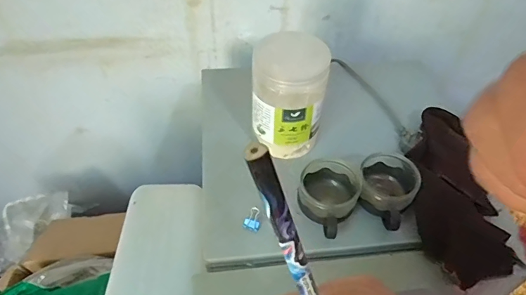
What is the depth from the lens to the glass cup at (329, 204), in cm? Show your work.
Opposite edges: (330, 159), (330, 239)
Actual size parallel to the image plane ≈ 10.1 cm
Size in pixels = 239 - 159 = 80 px
Focal length ≈ 410 px
Distance = focal length × actual size / size in pixels = 410 × 10.1 / 80 = 51.8 cm
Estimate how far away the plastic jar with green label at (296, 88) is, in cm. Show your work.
Opposite edges: (291, 31), (291, 159)
Actual size parallel to the image plane ≈ 17.3 cm
Size in pixels = 159 - 31 = 128 px
Distance = focal length × actual size / size in pixels = 410 × 17.3 / 128 = 55.4 cm
